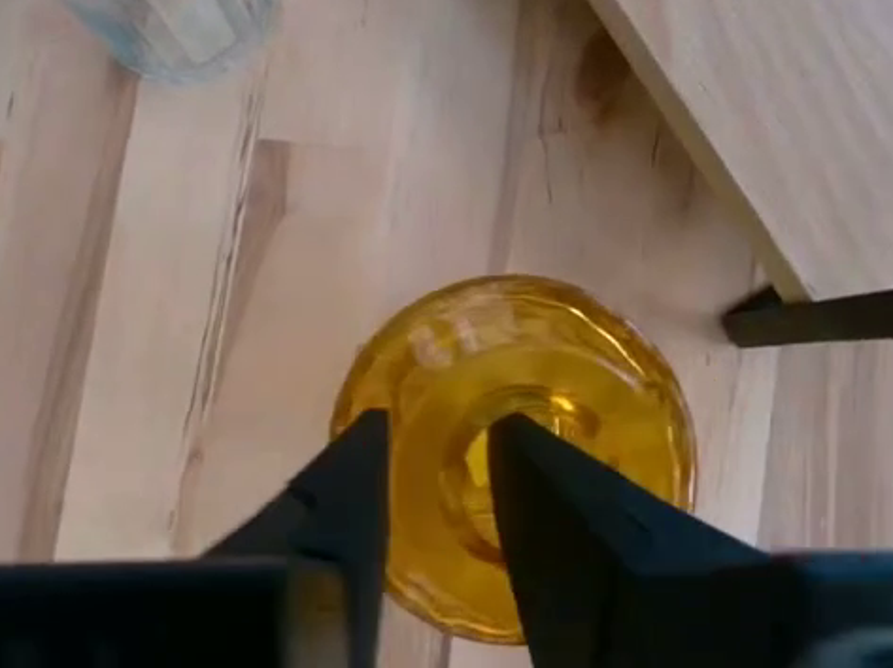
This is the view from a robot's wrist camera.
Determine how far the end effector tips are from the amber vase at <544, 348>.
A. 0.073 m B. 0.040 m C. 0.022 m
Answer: C.
